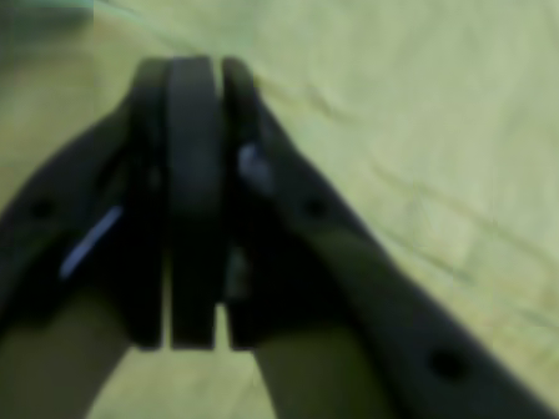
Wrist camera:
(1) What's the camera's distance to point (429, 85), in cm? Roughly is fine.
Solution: Its depth is about 21 cm.
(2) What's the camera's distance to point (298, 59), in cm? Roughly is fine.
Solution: Its depth is about 19 cm.
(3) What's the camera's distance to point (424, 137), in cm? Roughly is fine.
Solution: Its depth is about 22 cm.
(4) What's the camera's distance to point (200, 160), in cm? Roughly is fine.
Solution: Its depth is about 9 cm.
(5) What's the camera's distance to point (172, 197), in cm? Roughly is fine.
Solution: Its depth is about 9 cm.
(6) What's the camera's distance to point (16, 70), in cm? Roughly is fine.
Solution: Its depth is about 15 cm.
